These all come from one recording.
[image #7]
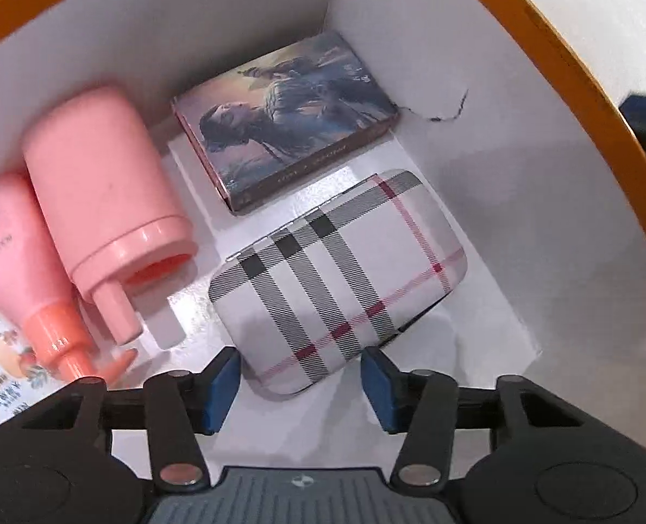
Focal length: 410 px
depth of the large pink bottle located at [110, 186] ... 0.127 meters
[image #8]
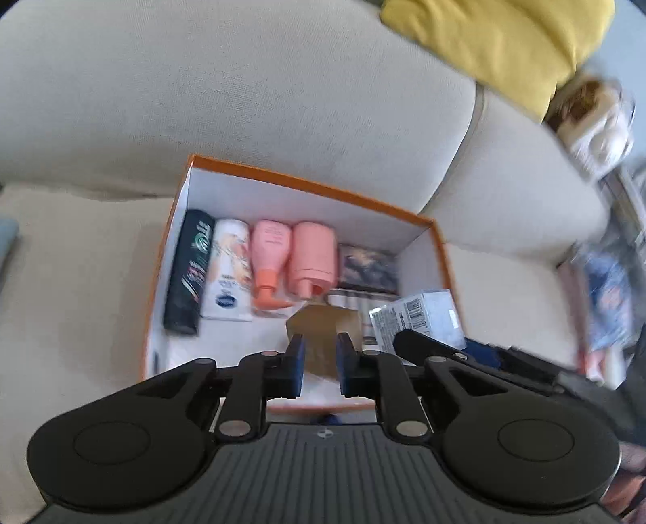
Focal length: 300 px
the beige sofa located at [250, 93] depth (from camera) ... 0.276 meters
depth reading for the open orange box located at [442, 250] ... 0.328 meters
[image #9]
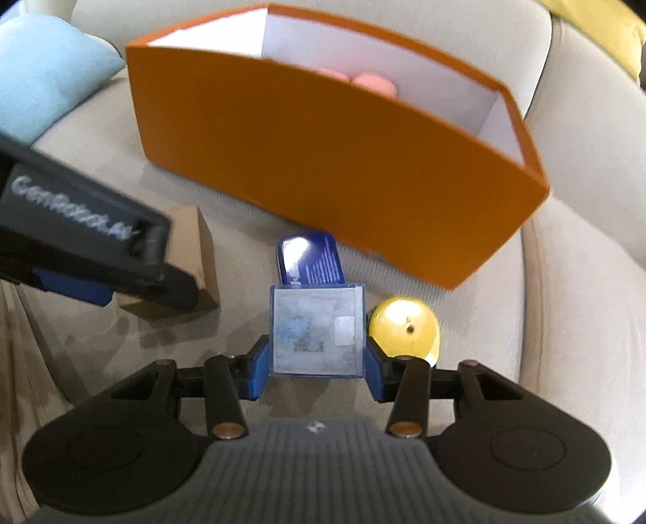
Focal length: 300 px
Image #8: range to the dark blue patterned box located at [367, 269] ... 0.376 meters
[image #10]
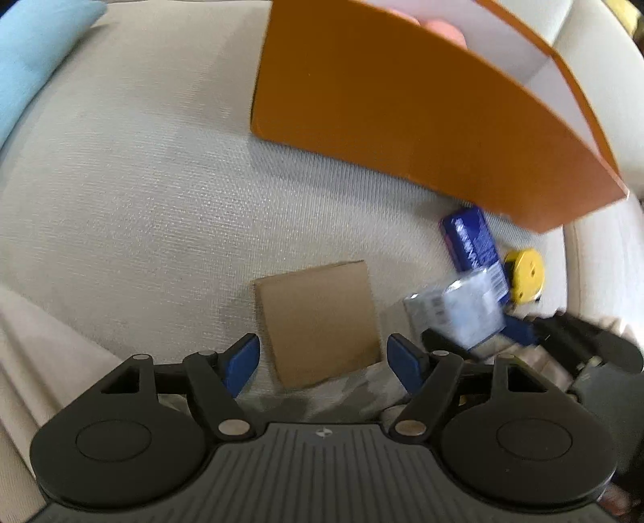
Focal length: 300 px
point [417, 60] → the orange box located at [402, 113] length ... 0.040 meters
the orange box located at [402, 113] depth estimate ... 0.146 meters
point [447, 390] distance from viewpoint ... 0.075 meters
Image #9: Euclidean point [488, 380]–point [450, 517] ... 0.053 meters
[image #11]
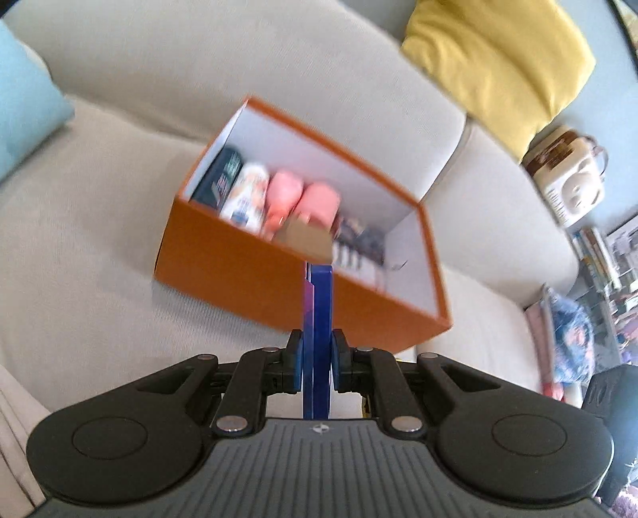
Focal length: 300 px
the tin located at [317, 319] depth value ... 0.128 meters
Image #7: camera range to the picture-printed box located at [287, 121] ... 0.165 meters
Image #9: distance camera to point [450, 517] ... 0.032 meters
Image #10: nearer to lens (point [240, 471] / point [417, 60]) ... point [240, 471]
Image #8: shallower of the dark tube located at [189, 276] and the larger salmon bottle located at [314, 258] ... the dark tube
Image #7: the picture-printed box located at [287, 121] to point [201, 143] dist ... 0.037 meters
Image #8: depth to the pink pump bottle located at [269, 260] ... 0.314 meters
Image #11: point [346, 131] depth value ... 0.435 meters
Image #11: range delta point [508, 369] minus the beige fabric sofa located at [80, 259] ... 0.355 meters
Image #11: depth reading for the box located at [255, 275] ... 0.247 meters
